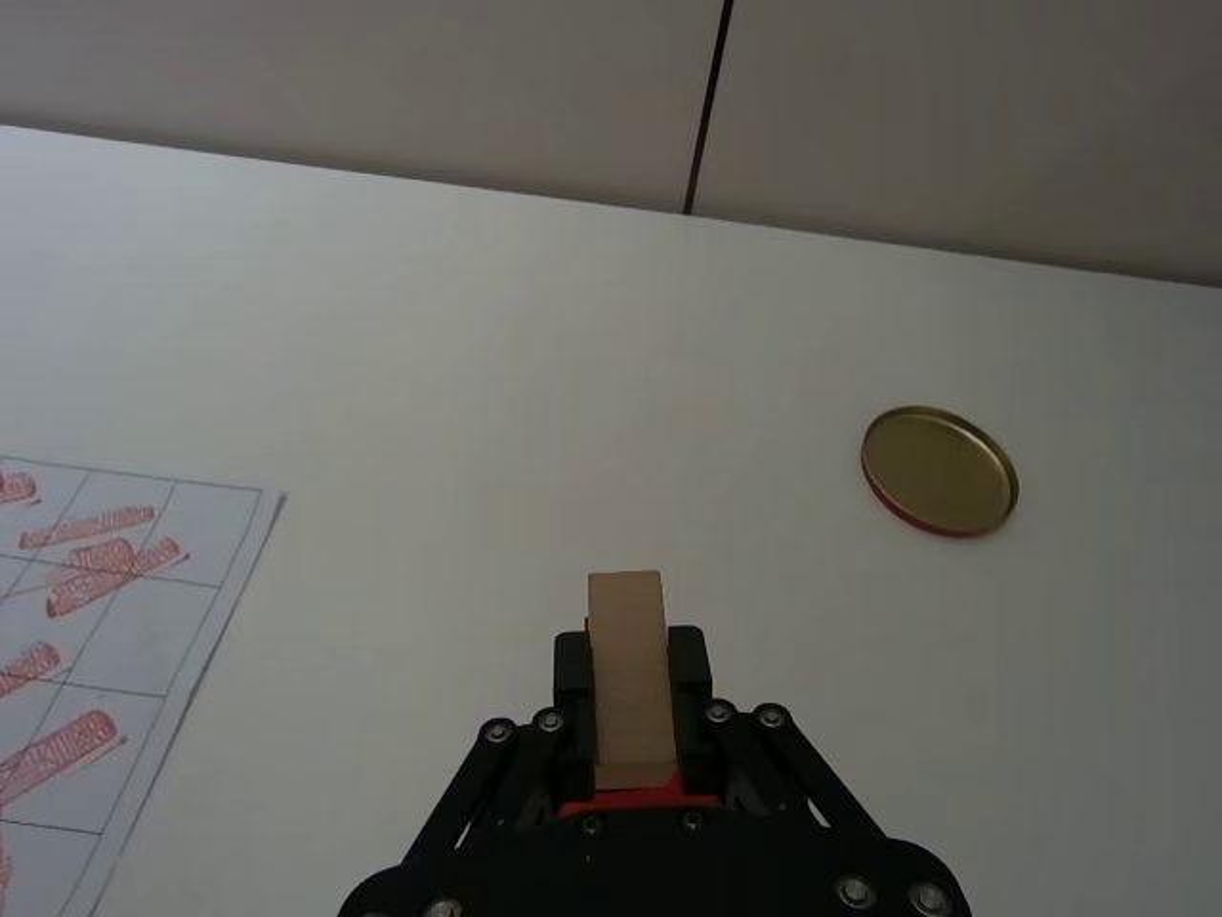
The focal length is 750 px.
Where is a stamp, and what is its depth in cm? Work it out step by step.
Location: (629, 677)
Edges: (624, 571), (637, 788)
Span in pixels = √((637 − 624)² + (788 − 571)²) = 217 px
True span ≈ 4.6 cm
Distance from the camera = focal length × true span ÷ span in pixels = 750 × 4.6 ÷ 217 = 15.9 cm
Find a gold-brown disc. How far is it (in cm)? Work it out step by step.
Location: (936, 472)
Edges: (869, 425), (1007, 518)
Span in pixels = √((1007 − 869)² + (518 − 425)²) = 166 px
True span ≈ 6.2 cm
Distance from the camera = focal length × true span ÷ span in pixels = 750 × 6.2 ÷ 166 = 28.0 cm
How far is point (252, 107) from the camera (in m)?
0.37
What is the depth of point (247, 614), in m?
0.25
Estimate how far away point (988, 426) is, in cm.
31.8
